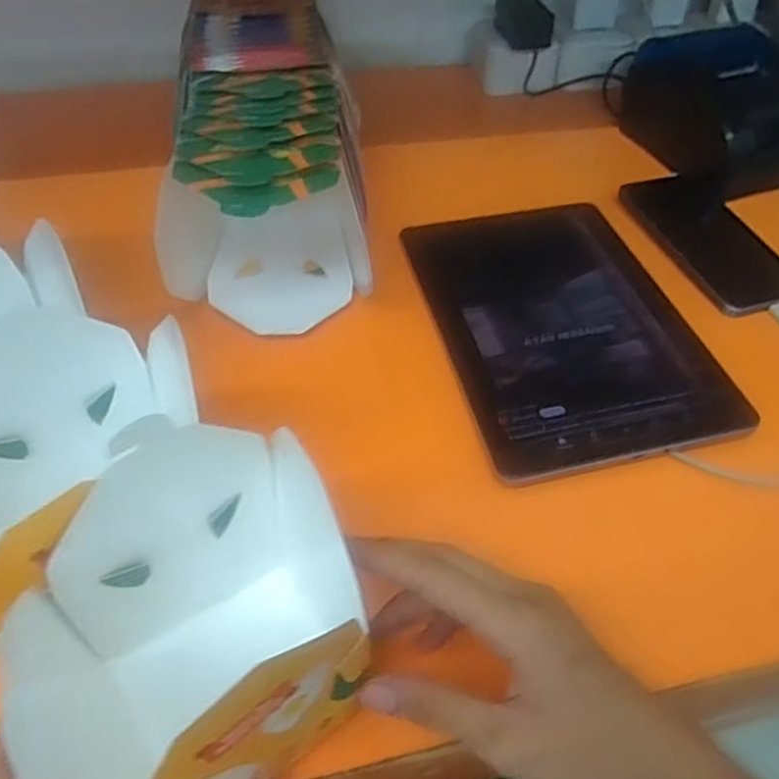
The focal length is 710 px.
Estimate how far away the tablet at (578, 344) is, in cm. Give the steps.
Edges: (402, 231), (756, 425)
Actual size ≈ 27.9 cm
Size in pixels = √((756 - 402)² + (425 - 231)²) = 404 px
Depth = focal length × actual size / size in pixels = 710 × 27.9 / 404 = 49.0 cm
